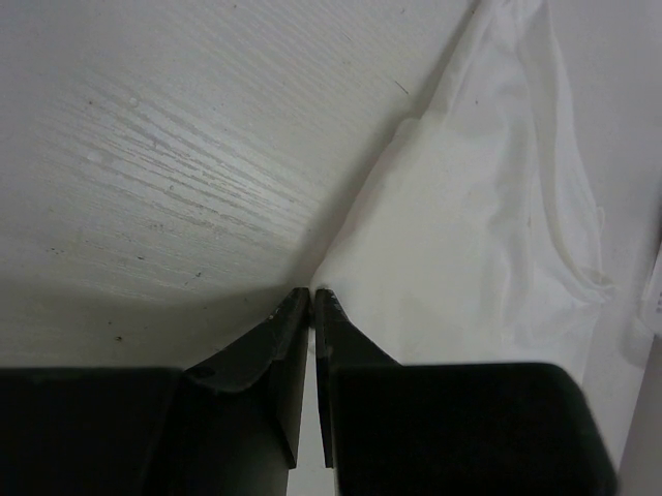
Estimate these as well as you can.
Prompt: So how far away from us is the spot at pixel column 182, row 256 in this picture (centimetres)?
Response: 12.2 cm

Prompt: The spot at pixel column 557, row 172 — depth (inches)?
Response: 11.0 in

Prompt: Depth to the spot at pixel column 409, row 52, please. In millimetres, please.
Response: 170 mm

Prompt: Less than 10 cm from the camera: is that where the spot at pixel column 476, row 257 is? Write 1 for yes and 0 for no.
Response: 0

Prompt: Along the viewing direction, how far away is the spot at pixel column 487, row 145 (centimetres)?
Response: 21.8 cm

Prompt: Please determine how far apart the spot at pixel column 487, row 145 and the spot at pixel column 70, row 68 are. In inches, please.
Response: 7.6 in

